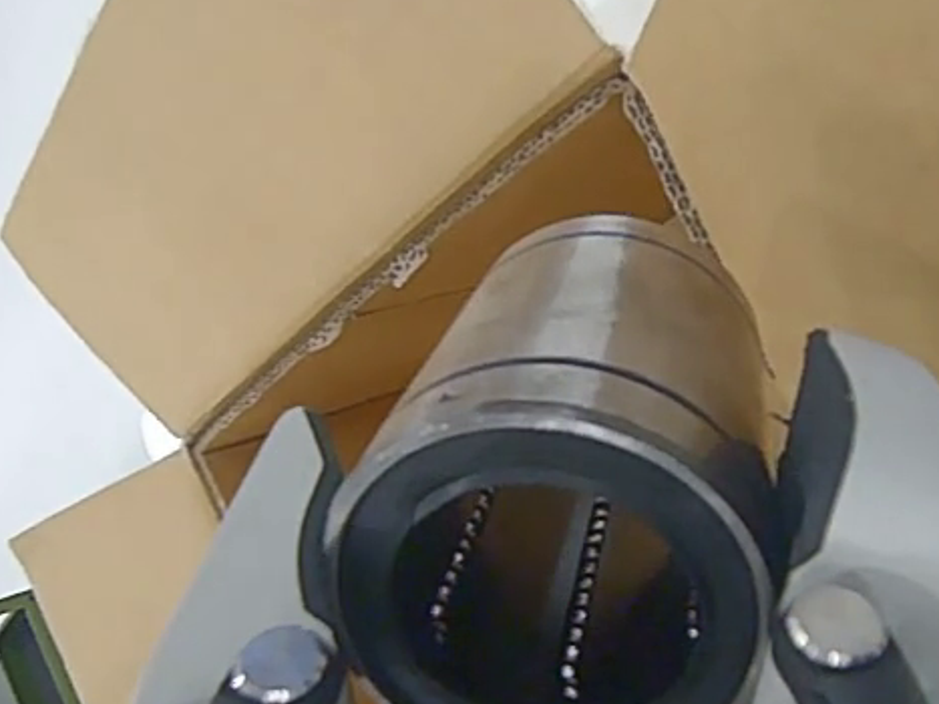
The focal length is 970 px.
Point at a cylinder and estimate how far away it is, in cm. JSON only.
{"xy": [557, 560], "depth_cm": 11.7}
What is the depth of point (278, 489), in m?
0.107
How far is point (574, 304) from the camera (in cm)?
11.4
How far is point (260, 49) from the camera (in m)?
0.287
